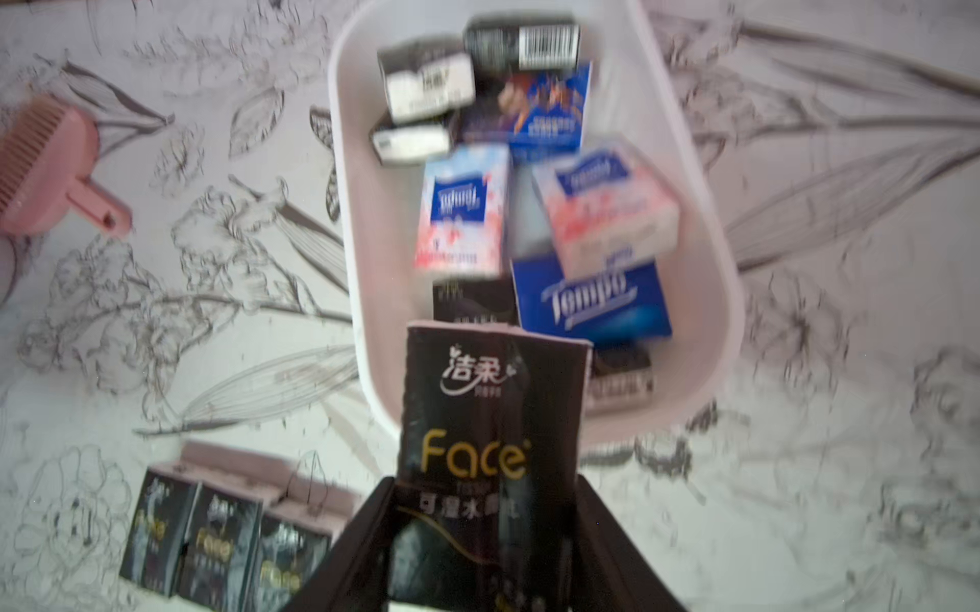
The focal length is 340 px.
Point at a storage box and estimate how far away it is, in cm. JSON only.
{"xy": [705, 222], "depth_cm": 14.6}
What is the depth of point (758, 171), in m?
0.20
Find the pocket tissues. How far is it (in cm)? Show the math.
Position in the image: (591, 302)
Endpoints: (516, 298), (666, 306)
Size in pixels = sqrt((666 - 516)^2 + (306 - 298)^2) = 150 px
Physical size: about 7.4 cm
Distance from the camera = focal length * physical size / size in pixels = 340 * 7.4 / 150 = 16.8 cm
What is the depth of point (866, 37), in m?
0.20
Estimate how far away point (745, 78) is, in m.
0.21
